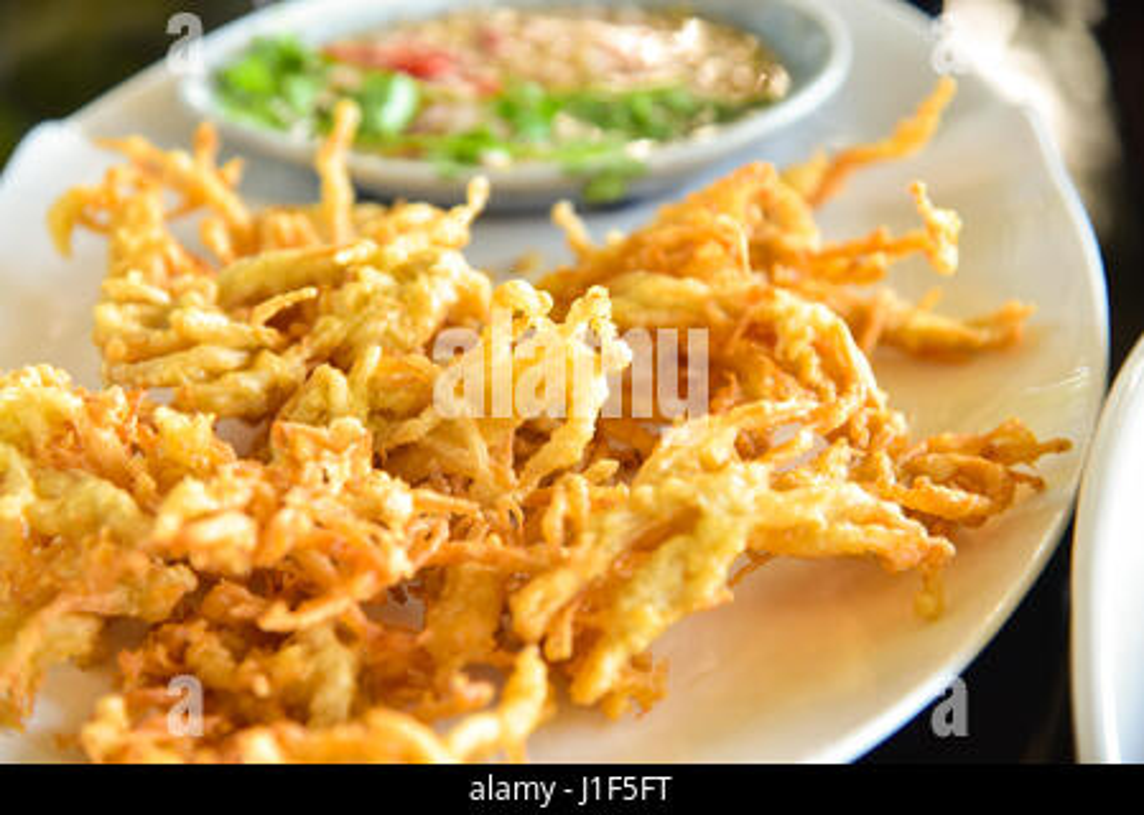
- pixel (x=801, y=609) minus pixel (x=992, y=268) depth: -0.072 m
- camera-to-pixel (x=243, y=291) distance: 0.341 m
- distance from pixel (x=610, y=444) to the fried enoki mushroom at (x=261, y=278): 0.069 m
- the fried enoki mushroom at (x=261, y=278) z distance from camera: 0.340 m
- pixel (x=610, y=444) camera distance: 0.328 m
